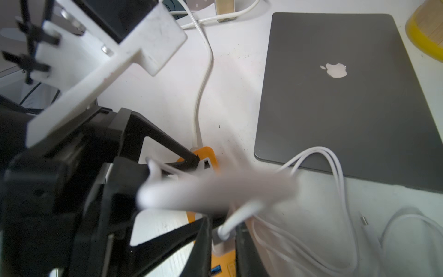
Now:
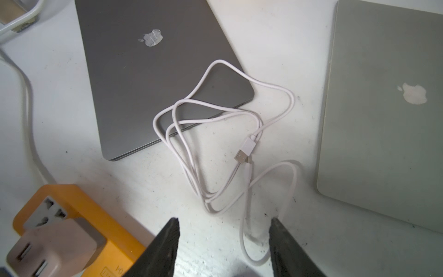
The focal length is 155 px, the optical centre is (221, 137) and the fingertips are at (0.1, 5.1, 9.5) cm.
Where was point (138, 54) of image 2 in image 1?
[314, 79]
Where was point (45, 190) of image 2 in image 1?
[207, 151]
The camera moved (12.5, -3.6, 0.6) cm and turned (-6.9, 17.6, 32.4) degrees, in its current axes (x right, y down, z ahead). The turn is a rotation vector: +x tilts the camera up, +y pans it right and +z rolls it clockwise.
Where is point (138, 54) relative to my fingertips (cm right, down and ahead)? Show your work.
Match in image 1: (314, 79)
Lens distortion: small
Corrected for the turn = (314, 79) rotated by (6.9, -17.6, -32.4) degrees = (217, 36)
Shift in x = 217 − 138 = 79 px
Pixels from centre = 217 − 221 = -4 px
Depth = (focal length × move right − pixels from centre × move ahead) ÷ shift = (155 × 12.5 − (-4) × 0.6) ÷ 79 = (1937.5 − (-2.4)) ÷ 79 = 1939.9 ÷ 79 = 24.6 cm
Right of the camera ≈ -13.1 cm
Down from the camera ≈ -12.3 cm
Offset = (right, down, depth) − fingertips = (-13.1, -12.3, 24.6) − (0.1, 5.1, 9.5) = (-13.2, -17.4, 15.1) cm
Is that point where the fingertips would close? no
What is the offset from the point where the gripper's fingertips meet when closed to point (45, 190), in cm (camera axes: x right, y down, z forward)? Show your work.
Match in image 1: (207, 151)
Lens distortion: small
Corrected for the turn = (207, 151) rotated by (6.9, -17.6, -32.4) degrees = (164, 153)
Shift in x = 164 − 45 = 119 px
Pixels from centre = 164 − 221 = -57 px
Depth = (focal length × move right − pixels from centre × move ahead) ÷ shift = (155 × 12.5 − (-57) × 0.6) ÷ 119 = (1937.5 − (-34.2)) ÷ 119 = 1971.7 ÷ 119 = 16.6 cm
Right of the camera ≈ -18.8 cm
Down from the camera ≈ 5.3 cm
Offset = (right, down, depth) − fingertips = (-18.8, 5.3, 16.6) − (0.1, 5.1, 9.5) = (-18.9, 0.2, 7.1) cm
Is that point where the fingertips would close? no
